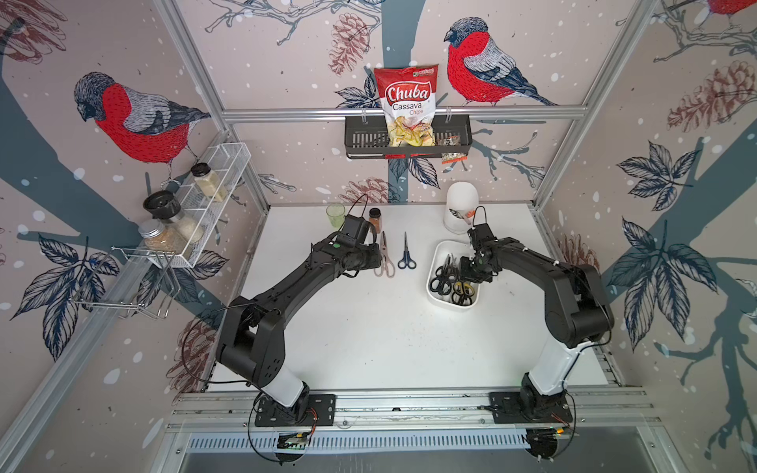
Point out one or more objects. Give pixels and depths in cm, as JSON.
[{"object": "blue handled scissors", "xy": [407, 261], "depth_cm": 103.7}, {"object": "white wire spice shelf", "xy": [213, 176], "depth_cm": 75.9}, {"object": "spice jar black lid", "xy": [205, 177], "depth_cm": 74.2}, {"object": "spice jar silver lid", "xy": [175, 243], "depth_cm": 63.5}, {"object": "black grinder jar", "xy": [185, 224], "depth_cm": 68.1}, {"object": "red Chuba chips bag", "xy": [408, 97], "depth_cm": 82.4}]
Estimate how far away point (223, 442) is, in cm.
71.0
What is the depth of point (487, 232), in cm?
80.6
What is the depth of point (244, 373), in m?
0.448
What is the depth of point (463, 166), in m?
1.174
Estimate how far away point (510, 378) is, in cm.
80.8
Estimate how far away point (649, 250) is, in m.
0.752
